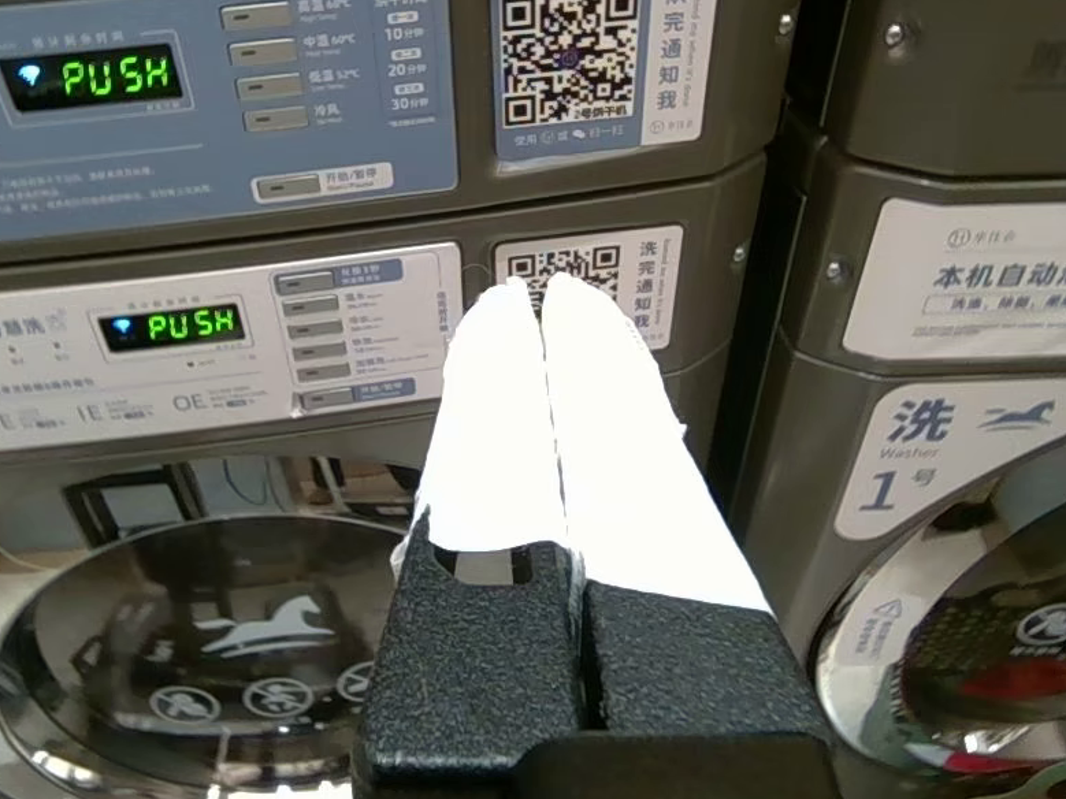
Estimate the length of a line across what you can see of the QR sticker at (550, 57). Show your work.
Physical span ≈ 6.3 cm
Edge pixels: (501, 59), (638, 54)
Apparent span = sqrt((638 - 501)^2 + (59 - 54)^2) = 137 px
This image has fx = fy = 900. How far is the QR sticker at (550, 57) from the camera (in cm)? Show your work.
Distance = focal length * physical span / apparent span = 900 * 6.3 / 137 = 41.4 cm
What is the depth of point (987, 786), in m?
0.858
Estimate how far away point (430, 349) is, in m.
0.489
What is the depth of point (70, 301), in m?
0.437
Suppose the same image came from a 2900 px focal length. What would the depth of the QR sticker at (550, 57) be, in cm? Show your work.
Distance = focal length * physical span / apparent span = 2900 * 6.3 / 137 = 133.4 cm
